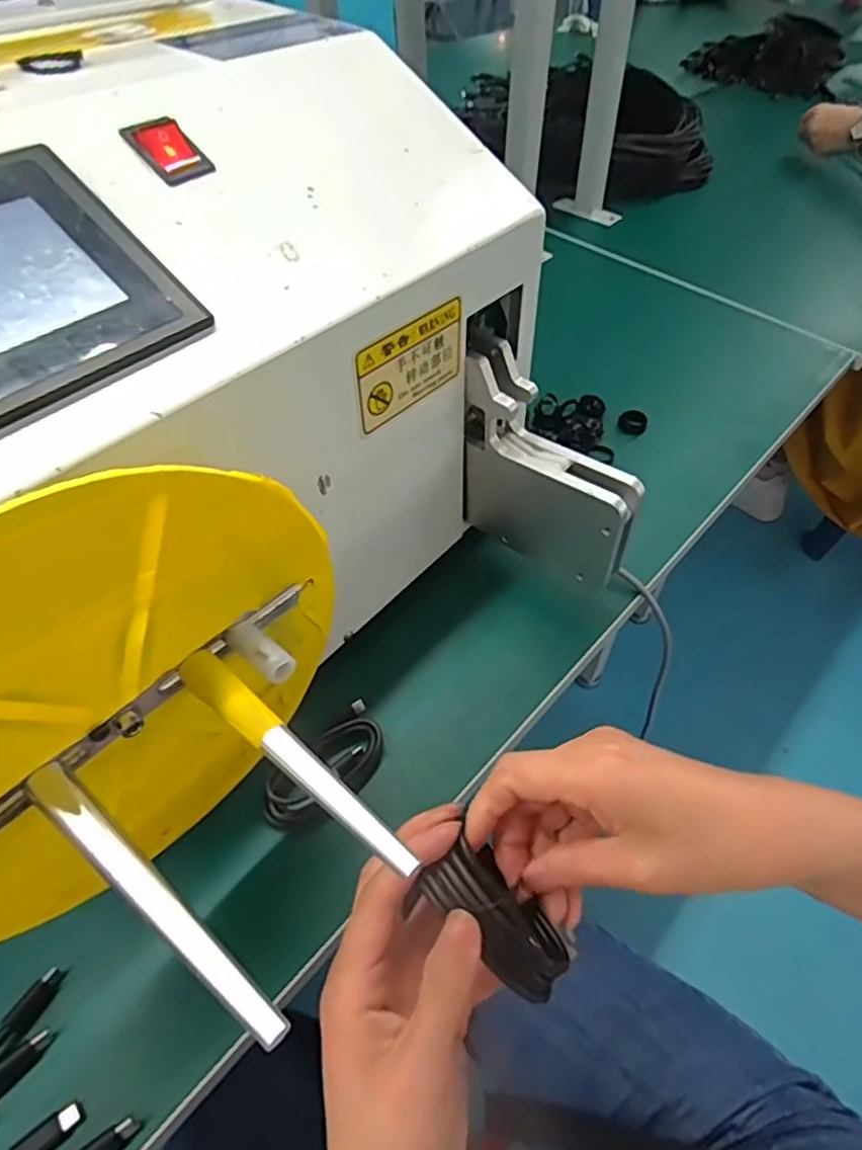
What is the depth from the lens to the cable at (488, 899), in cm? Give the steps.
Opposite edges: (423, 867), (550, 997)
Physical size across the view ~ 7.3 cm
Size in the image = sqrt((550 - 423)**2 + (997 - 867)**2) = 182 px
Focal length ~ 640 px
Distance = focal length * physical size / size in the image = 640 * 7.3 / 182 = 25.7 cm
